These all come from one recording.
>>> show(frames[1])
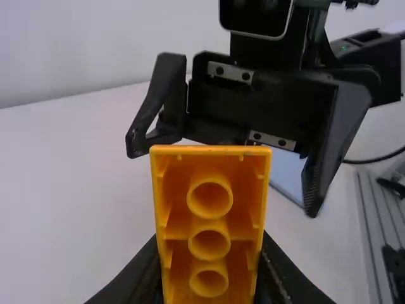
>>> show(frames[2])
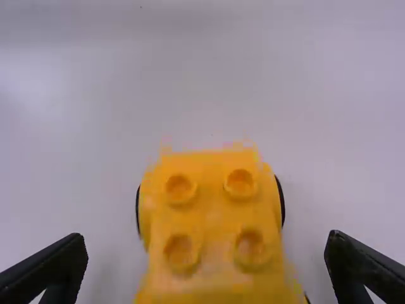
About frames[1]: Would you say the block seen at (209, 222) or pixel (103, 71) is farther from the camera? pixel (103, 71)
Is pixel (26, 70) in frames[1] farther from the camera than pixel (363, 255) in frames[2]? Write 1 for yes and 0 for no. 1
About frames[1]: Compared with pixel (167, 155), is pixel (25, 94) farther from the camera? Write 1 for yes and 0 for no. 1
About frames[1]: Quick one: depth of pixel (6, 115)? 38.7 cm
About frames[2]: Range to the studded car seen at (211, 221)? 7.0 cm
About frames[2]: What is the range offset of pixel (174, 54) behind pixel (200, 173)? 13.8 cm
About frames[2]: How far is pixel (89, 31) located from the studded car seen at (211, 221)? 25.8 cm
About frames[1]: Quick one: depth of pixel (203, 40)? 86.0 cm
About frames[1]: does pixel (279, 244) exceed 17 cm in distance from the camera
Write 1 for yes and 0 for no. 1
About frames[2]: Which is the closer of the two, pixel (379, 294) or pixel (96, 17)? pixel (379, 294)
